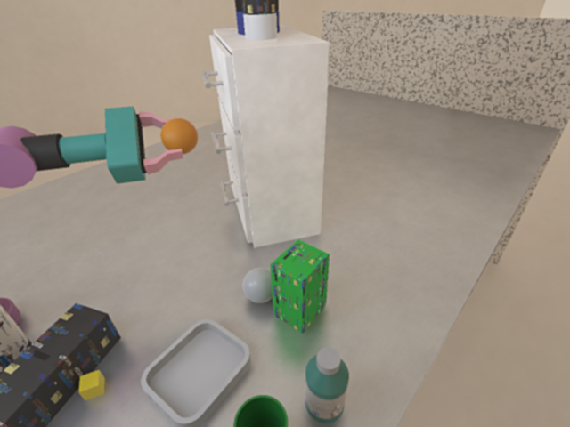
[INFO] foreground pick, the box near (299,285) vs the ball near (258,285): The box
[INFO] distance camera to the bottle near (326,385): 41.0 centimeters
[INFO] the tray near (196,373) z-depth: 52.0 centimeters
